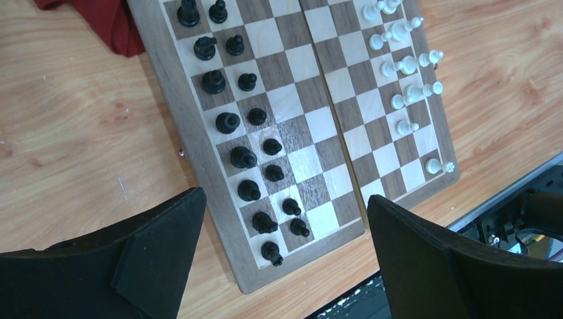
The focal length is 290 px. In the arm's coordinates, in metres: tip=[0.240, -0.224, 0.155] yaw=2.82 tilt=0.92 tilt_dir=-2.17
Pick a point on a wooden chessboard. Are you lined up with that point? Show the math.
Wooden chessboard: at (344, 159)
Spot straight below the gripper: (243, 181)
Error right in the picture ≈ 0.107 m
Error up in the picture ≈ 0.022 m
Picture right, in the arm's axes = (cos(yaw), sin(yaw)) = (cos(2.82), sin(2.82)) = (-0.949, 0.316)
Picture up, in the arm's axes = (-sin(yaw), cos(yaw)) = (-0.316, -0.949)
Move = error right × picture right + error up × picture up = 0.107 × (-0.949, 0.316) + 0.022 × (-0.316, -0.949) = (-0.108, 0.013) m
Goal = tip + move = (0.240, -0.224) + (-0.108, 0.013) = (0.132, -0.211) m
Length of the move = √((-0.108)² + 0.013²) = 0.109 m
Lined up (within 0.02 m)? 0.109 ≥ 0.02, so no
